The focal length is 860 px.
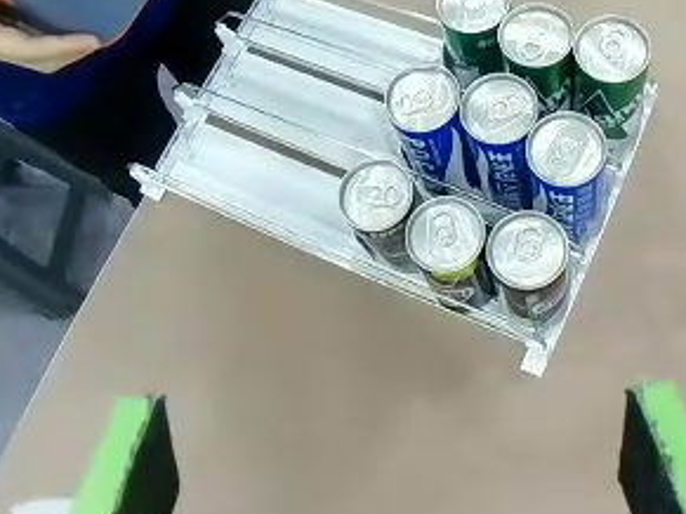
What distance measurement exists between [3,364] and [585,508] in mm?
1503

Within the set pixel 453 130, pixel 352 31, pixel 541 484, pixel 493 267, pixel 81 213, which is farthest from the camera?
pixel 81 213

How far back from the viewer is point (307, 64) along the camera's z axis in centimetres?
74.0

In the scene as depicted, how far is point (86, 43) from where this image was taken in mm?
520

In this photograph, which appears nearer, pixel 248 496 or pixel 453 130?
pixel 453 130

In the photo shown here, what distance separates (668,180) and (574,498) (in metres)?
0.259

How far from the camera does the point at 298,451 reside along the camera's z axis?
65.1cm

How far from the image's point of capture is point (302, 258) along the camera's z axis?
0.694m

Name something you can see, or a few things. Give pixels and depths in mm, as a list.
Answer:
- bare lane rails [312,43]: 745 mm
- cans [503,137]: 529 mm

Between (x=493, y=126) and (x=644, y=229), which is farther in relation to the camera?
(x=644, y=229)

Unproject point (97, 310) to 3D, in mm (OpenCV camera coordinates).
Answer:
(-215, 50, 727)

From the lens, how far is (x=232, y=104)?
0.747 m

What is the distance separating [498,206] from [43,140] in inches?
21.55

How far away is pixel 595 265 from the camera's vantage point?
63.4cm

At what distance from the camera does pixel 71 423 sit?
0.703m

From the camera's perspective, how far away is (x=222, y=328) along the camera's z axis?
0.694 metres

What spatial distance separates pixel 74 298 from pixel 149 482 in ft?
5.586

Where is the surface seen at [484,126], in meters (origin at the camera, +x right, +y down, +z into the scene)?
(0.091, -0.083, 0.535)
